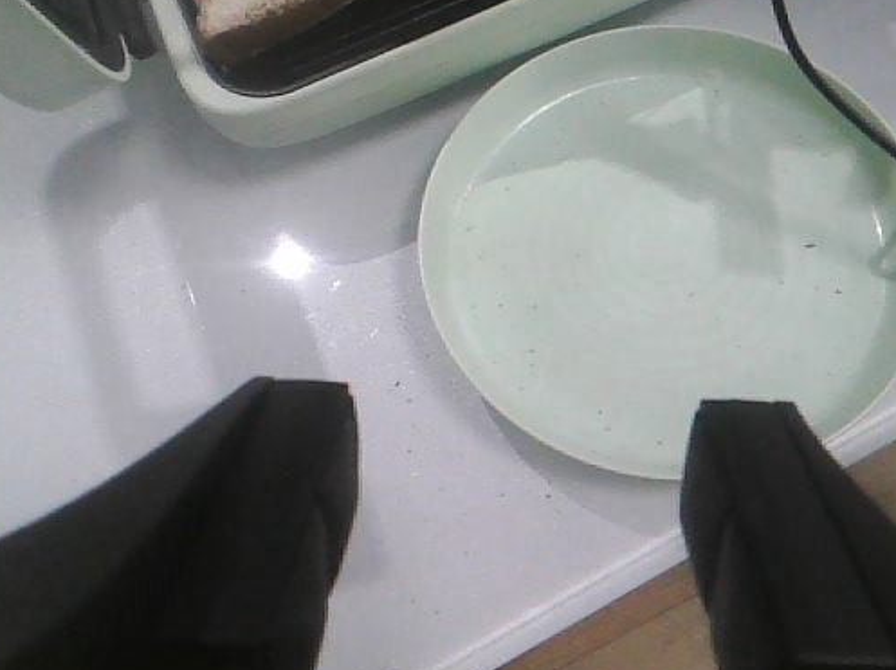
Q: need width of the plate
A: 7 inches
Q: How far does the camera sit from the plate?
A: 13 inches
